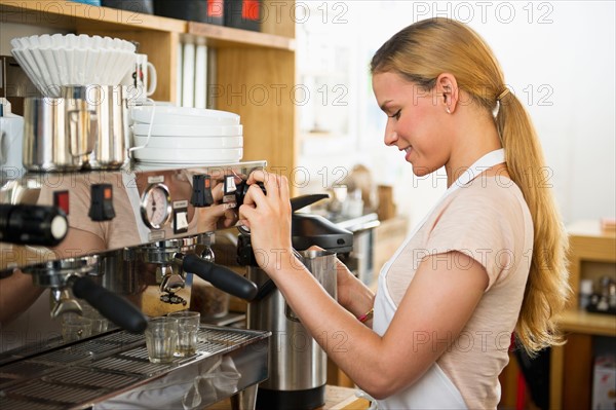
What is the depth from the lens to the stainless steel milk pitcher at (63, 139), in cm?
106.1
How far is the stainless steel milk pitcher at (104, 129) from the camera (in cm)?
113.1
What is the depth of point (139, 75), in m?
1.562
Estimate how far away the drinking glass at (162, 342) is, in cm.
127.9
